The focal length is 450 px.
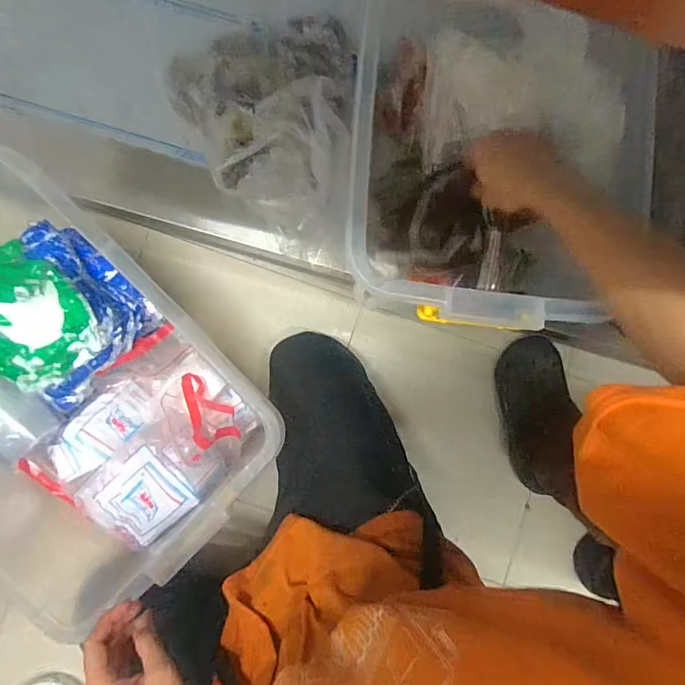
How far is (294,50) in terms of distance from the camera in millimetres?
585

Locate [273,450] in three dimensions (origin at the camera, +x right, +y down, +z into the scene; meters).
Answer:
(-0.083, 0.128, 0.539)

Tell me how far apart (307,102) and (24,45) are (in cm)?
43.7

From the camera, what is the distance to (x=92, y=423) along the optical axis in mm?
686

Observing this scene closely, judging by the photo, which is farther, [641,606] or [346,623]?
[346,623]

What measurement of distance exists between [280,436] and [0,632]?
2.067 feet

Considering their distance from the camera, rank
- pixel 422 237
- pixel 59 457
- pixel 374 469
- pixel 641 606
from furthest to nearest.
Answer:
pixel 59 457 → pixel 374 469 → pixel 422 237 → pixel 641 606

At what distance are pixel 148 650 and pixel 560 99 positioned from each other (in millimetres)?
662

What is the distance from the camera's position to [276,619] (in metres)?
0.497

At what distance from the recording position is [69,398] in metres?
0.688

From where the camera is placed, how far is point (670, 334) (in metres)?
0.326

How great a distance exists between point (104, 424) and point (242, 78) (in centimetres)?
52.7

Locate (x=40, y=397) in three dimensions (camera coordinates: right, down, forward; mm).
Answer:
(-429, 79, 646)

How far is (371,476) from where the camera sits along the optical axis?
60.4cm

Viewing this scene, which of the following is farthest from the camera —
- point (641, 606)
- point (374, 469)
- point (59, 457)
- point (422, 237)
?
point (59, 457)

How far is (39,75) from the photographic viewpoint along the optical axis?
0.633 metres

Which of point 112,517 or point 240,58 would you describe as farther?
point 112,517

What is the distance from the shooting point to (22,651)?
0.754m

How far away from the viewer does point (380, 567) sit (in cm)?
48.3

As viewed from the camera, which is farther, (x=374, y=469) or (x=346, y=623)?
(x=374, y=469)

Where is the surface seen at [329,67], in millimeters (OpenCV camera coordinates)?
(-17, -352, 585)

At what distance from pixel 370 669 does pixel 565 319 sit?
328mm

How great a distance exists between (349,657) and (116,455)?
443 millimetres
